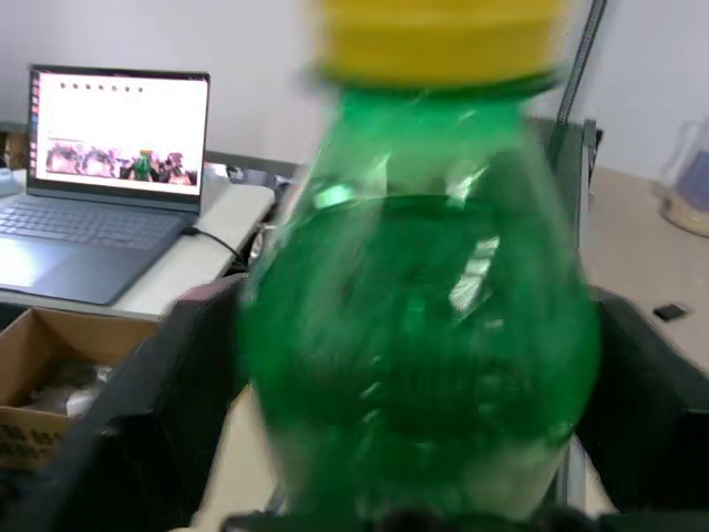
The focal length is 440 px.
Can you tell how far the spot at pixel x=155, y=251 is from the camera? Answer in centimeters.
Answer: About 64.1 centimeters from the camera.
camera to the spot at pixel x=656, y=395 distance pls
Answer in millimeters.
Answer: Depth: 64 millimeters.
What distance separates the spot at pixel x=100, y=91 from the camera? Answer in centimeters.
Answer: About 71.3 centimeters.
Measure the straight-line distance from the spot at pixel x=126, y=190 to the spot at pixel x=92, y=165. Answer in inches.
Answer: Roughly 2.9 inches.
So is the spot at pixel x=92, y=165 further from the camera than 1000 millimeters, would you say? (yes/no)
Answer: no
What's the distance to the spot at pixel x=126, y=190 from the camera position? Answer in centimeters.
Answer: The camera is 76.7 centimeters from the spot at pixel x=126, y=190.
